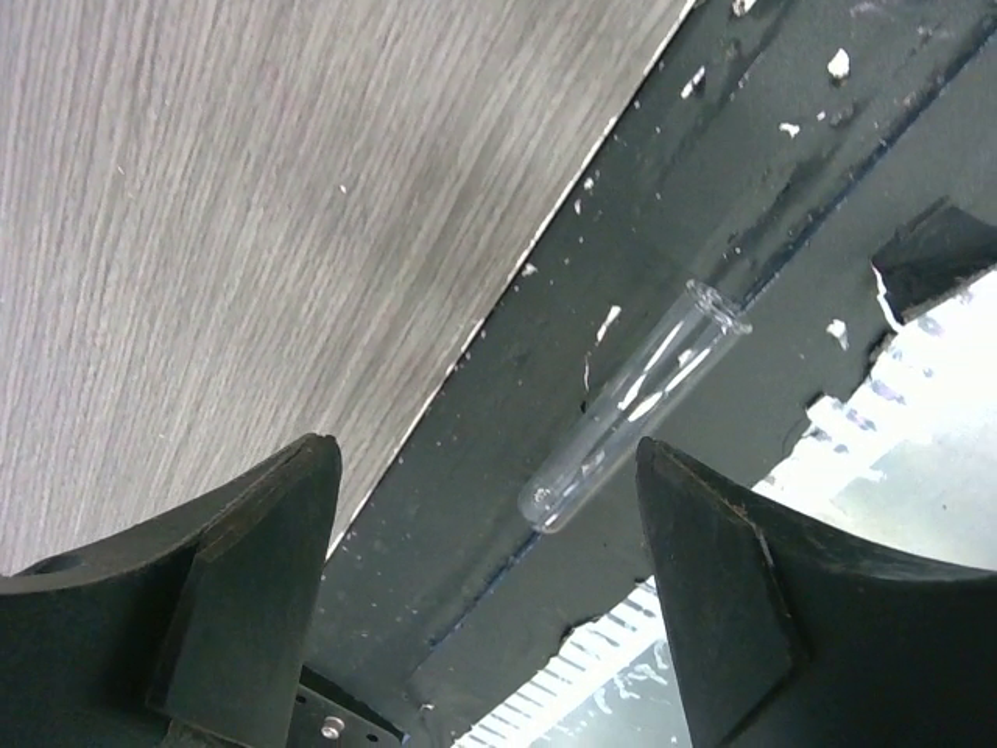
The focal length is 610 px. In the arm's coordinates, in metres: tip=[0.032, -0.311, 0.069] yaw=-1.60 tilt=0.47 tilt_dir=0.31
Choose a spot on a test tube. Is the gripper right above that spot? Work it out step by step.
Test tube: at (697, 331)
Where the gripper would land: (517, 359)
Error right in the picture: about 0.056 m
Error up in the picture: about 0.014 m
Picture right, in the arm's axes = (cos(yaw), sin(yaw)) = (cos(-1.60), sin(-1.60)) = (-0.029, -1.000)
Picture up, in the arm's axes = (-sin(yaw), cos(yaw)) = (1.000, -0.029)
Move = error right * picture right + error up * picture up = 0.056 * (-0.029, -1.000) + 0.014 * (1.000, -0.029) = (0.012, -0.056) m
Target = tip + move = (0.032, -0.311) + (0.012, -0.056) = (0.044, -0.367) m
Distance to move = sqrt(0.012^2 + (-0.056)^2) = 0.057 m
Lined up (within 0.02 m)? 0.057 >= 0.02, so no
